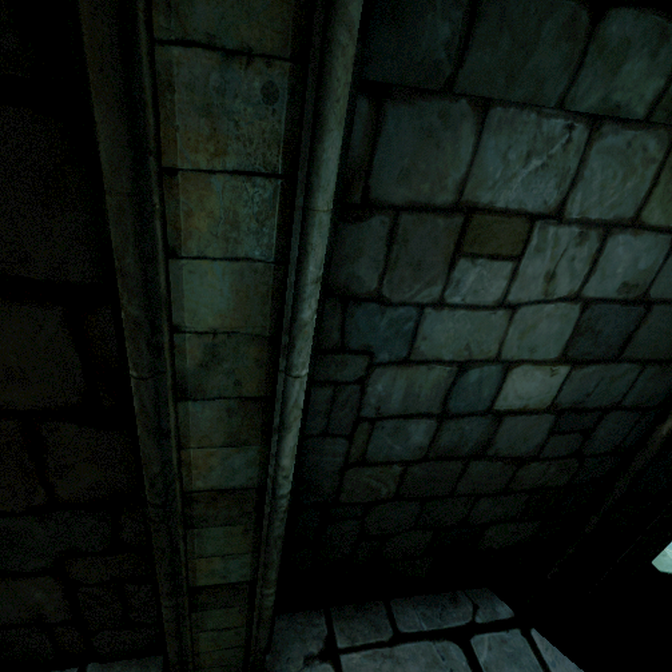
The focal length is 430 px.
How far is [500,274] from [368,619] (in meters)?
2.60

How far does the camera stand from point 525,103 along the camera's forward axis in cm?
144

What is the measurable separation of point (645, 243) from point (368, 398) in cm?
131

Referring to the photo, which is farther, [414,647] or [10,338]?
[414,647]

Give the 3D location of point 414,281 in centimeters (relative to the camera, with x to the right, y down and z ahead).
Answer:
(30, -21, 168)

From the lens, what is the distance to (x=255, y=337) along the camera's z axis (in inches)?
48.1

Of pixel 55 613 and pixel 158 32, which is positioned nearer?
pixel 158 32

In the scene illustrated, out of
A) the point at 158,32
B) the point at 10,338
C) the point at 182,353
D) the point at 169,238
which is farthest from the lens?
the point at 10,338

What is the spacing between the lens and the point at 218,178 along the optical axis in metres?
0.97

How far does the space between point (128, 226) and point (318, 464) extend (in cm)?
153

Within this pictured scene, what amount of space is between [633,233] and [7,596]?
3.26 metres

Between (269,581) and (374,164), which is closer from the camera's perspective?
(374,164)

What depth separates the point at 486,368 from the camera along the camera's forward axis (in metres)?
2.03

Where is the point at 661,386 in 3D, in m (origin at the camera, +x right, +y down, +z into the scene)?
(1.74, 0.28, 2.39)

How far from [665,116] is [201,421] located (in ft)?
6.27

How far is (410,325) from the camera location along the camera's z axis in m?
1.80

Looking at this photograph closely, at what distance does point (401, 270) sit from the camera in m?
1.64

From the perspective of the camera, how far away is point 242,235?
41.5 inches

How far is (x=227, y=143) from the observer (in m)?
0.94

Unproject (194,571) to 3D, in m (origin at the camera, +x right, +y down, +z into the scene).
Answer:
(-0.61, 1.01, 1.78)

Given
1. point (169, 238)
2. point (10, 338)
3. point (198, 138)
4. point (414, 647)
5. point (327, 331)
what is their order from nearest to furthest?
point (198, 138), point (169, 238), point (10, 338), point (327, 331), point (414, 647)

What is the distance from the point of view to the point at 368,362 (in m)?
1.85

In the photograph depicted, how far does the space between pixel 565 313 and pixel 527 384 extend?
40 centimetres
